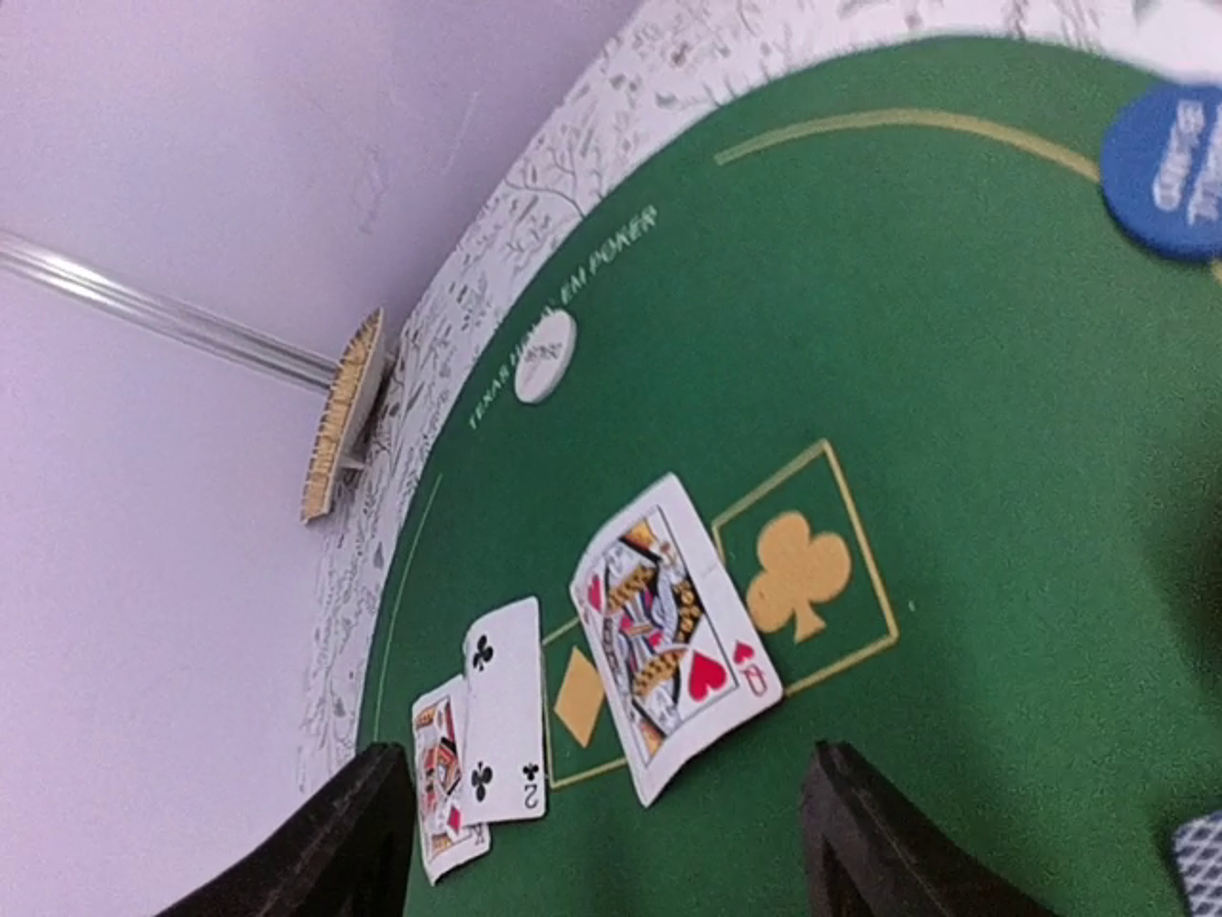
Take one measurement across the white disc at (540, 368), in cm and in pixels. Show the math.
True size ≈ 4.5 cm
Endpoints: (528, 401), (563, 312)
Apparent size = √((563 - 528)² + (401 - 312)²) = 96 px
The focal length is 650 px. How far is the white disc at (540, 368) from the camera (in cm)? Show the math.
Depth = focal length · true size / apparent size = 650 · 4.5 / 96 = 30.5 cm
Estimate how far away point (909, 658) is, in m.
0.120
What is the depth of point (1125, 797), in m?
0.074
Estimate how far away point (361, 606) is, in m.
0.447
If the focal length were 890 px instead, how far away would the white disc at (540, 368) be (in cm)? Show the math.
Depth = focal length · true size / apparent size = 890 · 4.5 / 96 = 41.7 cm
